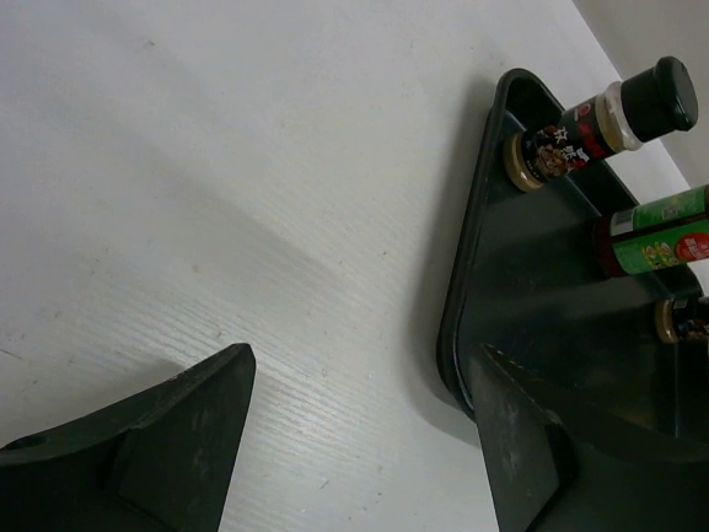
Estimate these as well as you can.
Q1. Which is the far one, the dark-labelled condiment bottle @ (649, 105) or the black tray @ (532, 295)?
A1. the black tray

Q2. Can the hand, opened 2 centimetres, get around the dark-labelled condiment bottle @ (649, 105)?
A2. no

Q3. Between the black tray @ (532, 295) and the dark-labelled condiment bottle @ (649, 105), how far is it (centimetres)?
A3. 12.6 centimetres

